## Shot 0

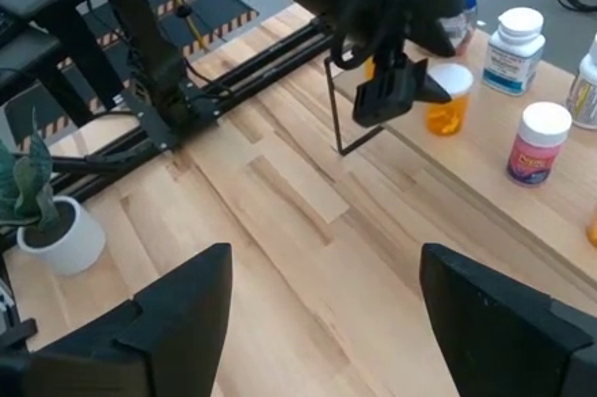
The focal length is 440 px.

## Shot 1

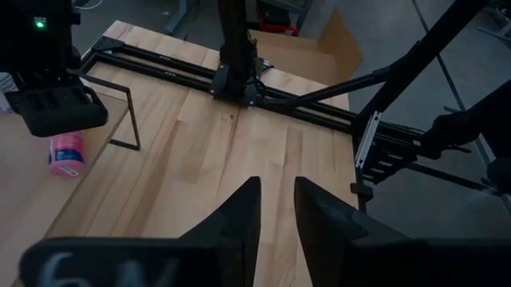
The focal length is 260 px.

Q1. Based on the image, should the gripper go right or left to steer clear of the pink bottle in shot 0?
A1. left

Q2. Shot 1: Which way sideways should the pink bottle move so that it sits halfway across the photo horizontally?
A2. right

